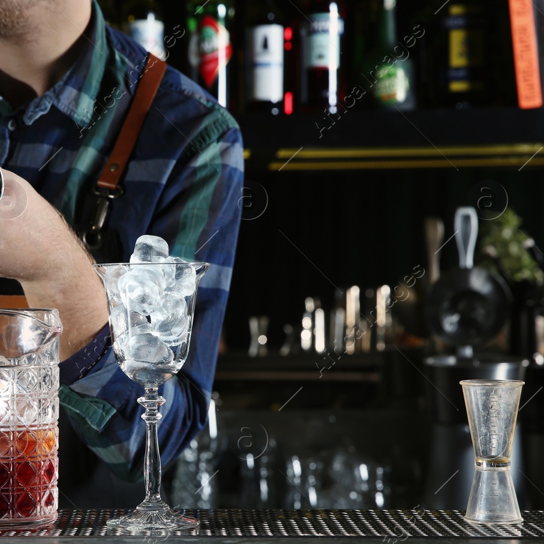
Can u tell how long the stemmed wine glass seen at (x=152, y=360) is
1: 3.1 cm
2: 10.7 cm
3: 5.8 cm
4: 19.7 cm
4
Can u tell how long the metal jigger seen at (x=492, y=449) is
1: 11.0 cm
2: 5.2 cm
1
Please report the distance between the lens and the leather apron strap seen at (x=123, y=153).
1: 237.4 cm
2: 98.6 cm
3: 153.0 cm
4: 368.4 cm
3
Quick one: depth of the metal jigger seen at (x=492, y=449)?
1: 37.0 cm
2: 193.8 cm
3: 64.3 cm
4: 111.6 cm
4
